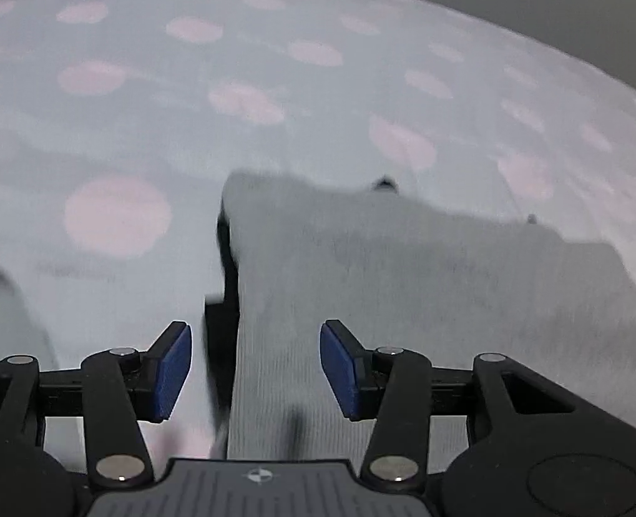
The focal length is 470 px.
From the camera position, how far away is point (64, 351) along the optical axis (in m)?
0.204

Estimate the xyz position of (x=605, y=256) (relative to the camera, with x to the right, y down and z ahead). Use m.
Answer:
(0.281, 0.003, 0.387)

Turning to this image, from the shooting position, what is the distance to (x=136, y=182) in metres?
0.293

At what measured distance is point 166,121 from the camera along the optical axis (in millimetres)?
347

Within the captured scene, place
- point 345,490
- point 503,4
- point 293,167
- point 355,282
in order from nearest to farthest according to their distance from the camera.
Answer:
point 345,490, point 355,282, point 293,167, point 503,4

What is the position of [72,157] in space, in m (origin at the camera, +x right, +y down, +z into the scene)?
(-0.174, -0.071, 0.293)

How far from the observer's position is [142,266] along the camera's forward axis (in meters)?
0.253

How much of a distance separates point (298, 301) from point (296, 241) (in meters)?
0.046

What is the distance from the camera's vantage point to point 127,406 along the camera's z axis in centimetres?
7.7

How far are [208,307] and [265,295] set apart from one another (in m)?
0.034

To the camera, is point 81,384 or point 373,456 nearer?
point 373,456

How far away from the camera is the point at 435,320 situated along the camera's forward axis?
0.282 metres

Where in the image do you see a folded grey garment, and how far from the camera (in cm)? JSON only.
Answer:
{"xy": [430, 297], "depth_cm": 29.3}

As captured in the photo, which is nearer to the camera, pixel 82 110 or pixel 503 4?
pixel 82 110

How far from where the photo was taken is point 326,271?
11.17 inches

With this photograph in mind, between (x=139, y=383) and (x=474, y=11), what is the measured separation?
1843 mm

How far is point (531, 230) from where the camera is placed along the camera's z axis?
37.4 cm

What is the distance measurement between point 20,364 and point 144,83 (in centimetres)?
35.9
